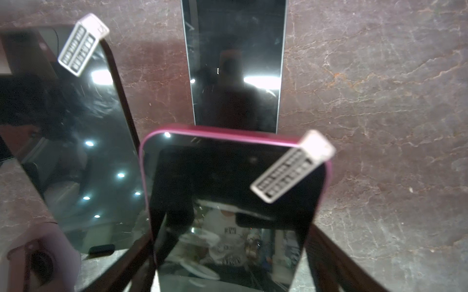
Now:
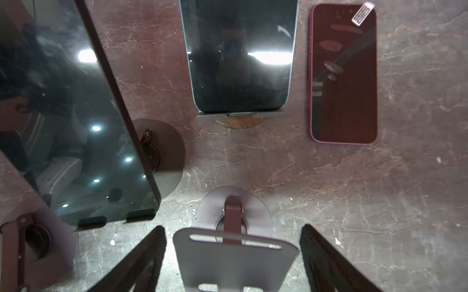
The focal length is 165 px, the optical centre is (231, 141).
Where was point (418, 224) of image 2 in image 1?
[397, 250]
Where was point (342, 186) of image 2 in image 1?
[327, 213]
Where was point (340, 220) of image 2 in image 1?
hidden
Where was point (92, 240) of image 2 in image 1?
[94, 266]
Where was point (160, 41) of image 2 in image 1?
[167, 82]
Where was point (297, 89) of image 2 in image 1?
[286, 126]
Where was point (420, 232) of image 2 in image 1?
[399, 258]
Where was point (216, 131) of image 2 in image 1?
hidden
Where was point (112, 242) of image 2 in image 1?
hidden
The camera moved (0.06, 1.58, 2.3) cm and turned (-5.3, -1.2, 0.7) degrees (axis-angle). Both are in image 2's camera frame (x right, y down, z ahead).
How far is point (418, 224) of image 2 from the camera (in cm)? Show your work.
In image 1: (397, 250)
Lens distortion: small, but non-square pixels can throw off triangulation
Depth ≈ 17.2 cm
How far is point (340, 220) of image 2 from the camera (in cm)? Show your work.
In image 1: hidden, so can't triangulate
Depth ≈ 17.3 cm
